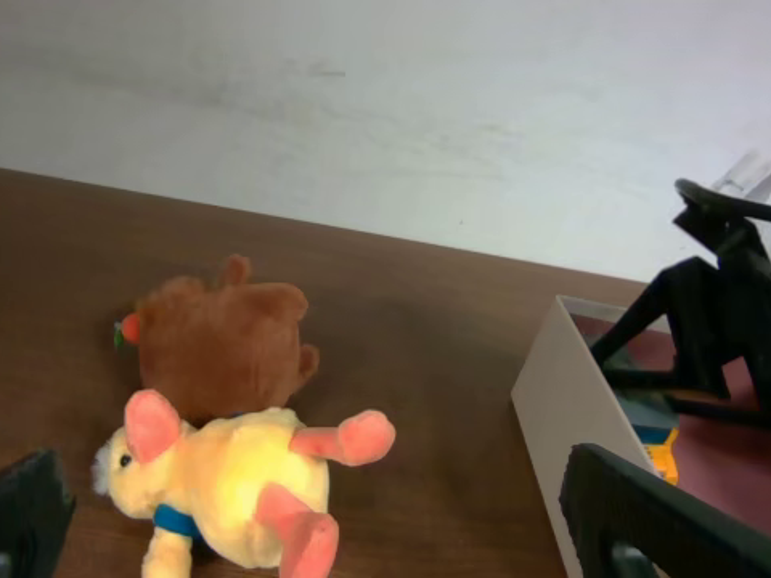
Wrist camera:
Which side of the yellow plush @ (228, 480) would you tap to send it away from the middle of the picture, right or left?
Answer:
right
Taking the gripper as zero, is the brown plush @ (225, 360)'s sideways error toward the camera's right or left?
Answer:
left
